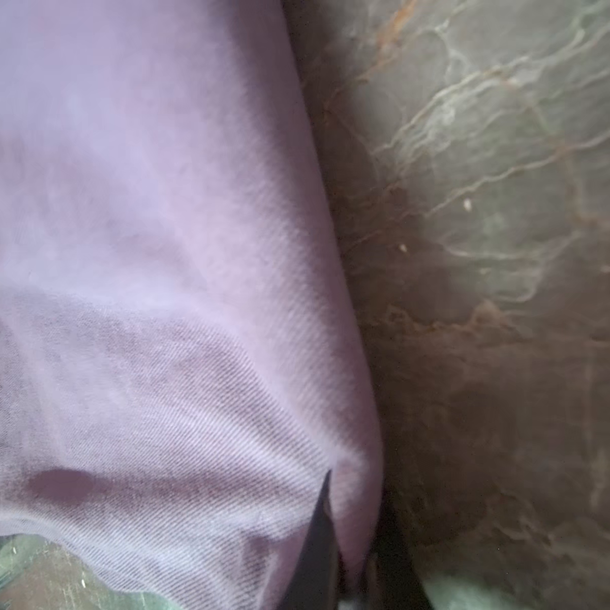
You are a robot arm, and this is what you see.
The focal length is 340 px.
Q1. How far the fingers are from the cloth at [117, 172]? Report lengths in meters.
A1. About 0.104 meters.

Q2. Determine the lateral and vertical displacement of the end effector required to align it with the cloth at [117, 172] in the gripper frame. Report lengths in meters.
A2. 0.062 meters to the left; 0.074 meters up.

